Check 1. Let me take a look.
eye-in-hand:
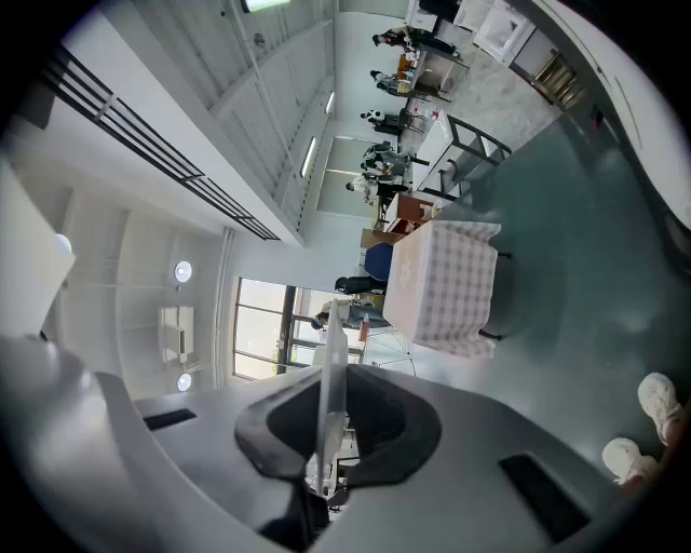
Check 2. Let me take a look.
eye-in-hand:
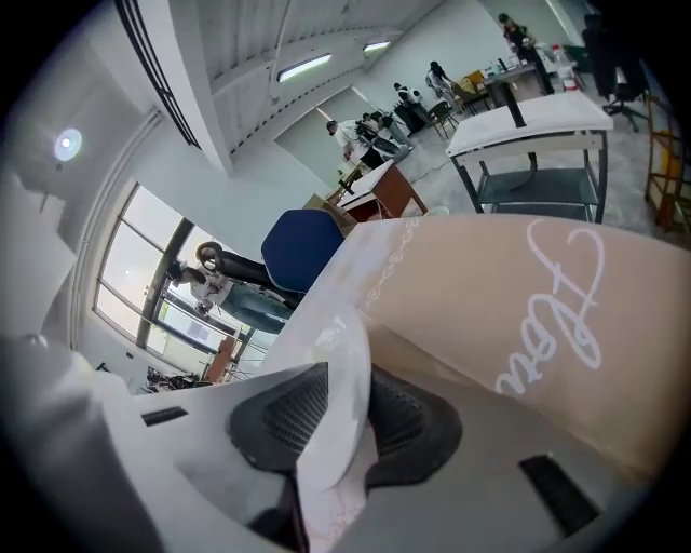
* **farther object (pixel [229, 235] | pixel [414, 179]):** Pixel [229, 235].
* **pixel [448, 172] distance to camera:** 1.7 meters.
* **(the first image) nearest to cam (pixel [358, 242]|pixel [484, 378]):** Pixel [484, 378].
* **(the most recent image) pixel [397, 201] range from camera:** 1.2 meters.
